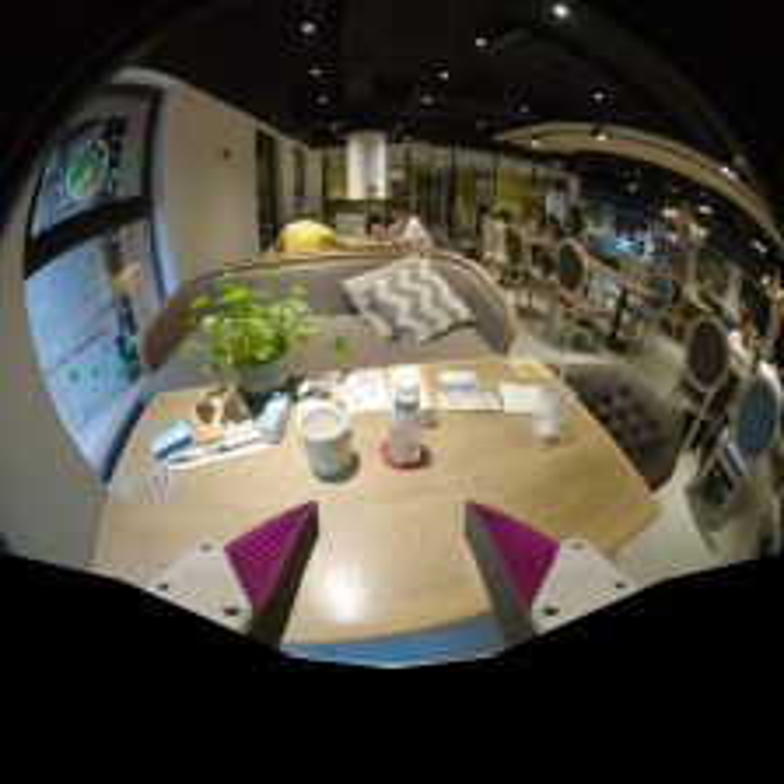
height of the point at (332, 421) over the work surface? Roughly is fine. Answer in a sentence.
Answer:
The point at (332, 421) is 75 mm above the work surface.
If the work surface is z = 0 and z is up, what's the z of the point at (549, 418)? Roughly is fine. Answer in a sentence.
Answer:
Measured up from the work surface, the point at (549, 418) is at 52 mm.
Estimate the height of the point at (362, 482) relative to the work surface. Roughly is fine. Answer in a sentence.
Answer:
Measured up from the work surface, the point at (362, 482) is at 0 mm.
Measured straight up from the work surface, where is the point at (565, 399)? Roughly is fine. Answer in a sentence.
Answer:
Measured up from the work surface, the point at (565, 399) is at 97 mm.
